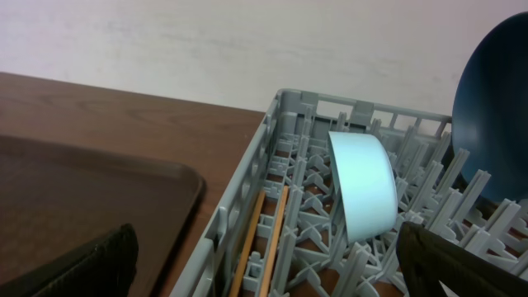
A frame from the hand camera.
Report the distance the slender wooden chopstick at [241, 268] lies ahead of the fingertips along the gripper's heading. (in centimeters) Answer: 10.7 centimeters
Operator here: in the gripper camera, should I jog up or down to aim at the slender wooden chopstick at [241, 268]? Answer: down
For the next grasp on the slender wooden chopstick at [241, 268], shift left or shift right? Answer: left
